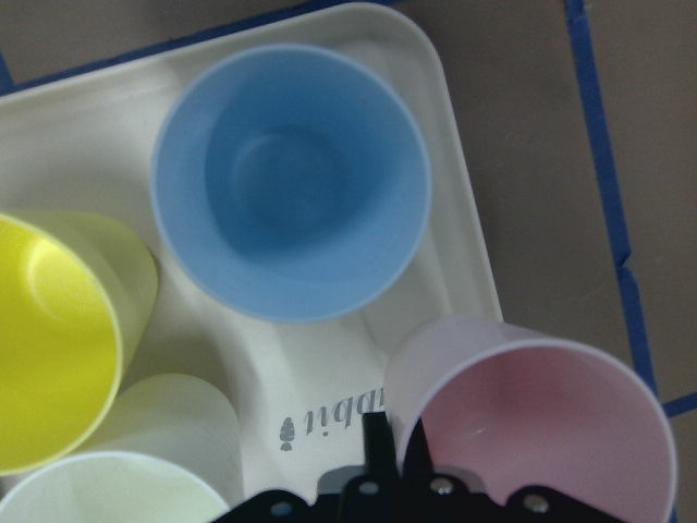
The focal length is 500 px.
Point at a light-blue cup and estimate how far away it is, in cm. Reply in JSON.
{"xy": [291, 177], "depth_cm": 21.3}
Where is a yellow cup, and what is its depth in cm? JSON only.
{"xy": [47, 360], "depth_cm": 19.1}
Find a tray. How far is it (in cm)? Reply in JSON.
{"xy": [78, 135], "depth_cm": 20.3}
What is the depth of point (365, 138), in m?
0.178
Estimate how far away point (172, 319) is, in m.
0.222
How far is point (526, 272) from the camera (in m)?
0.245
